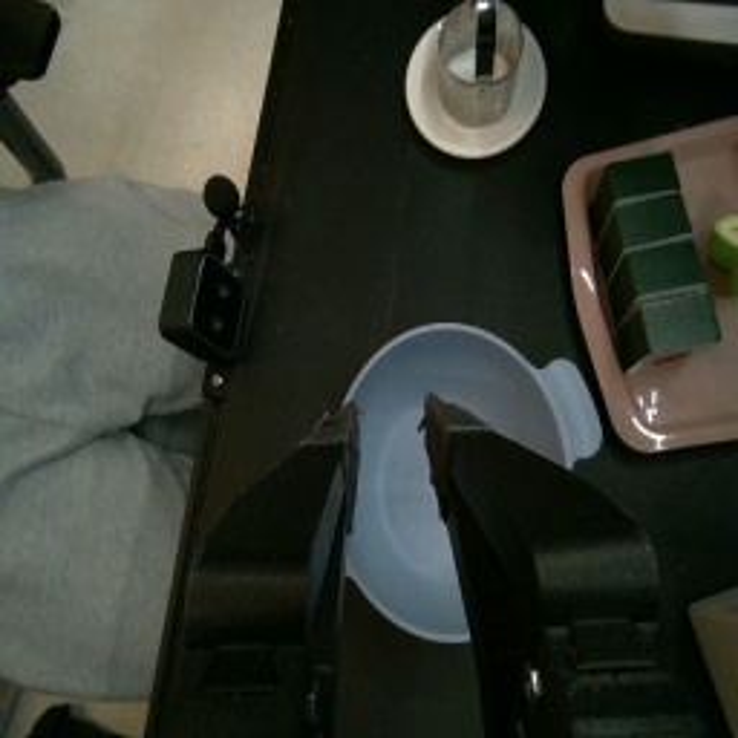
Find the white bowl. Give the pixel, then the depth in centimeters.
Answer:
[436, 534], 26.2 centimeters

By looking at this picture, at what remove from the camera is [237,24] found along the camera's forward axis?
1.196 m

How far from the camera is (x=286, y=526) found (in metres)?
0.081

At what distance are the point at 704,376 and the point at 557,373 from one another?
0.307 feet

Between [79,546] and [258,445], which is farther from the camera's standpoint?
[79,546]

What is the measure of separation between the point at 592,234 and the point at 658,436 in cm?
10.1

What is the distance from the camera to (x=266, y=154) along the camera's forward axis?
0.344m

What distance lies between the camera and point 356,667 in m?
0.258

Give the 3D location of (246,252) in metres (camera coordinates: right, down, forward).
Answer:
(-0.090, -0.062, 0.325)

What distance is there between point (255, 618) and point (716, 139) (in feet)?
1.165

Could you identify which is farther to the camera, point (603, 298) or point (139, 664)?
point (139, 664)

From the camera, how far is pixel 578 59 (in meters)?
0.331

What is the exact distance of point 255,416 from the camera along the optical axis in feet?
0.974

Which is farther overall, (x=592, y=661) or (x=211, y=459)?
(x=211, y=459)

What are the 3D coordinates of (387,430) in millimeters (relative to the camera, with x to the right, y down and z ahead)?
(10, 29, 276)

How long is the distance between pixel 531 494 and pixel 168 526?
1.463ft

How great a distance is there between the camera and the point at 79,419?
459 millimetres

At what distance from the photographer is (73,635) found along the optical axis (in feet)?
1.413
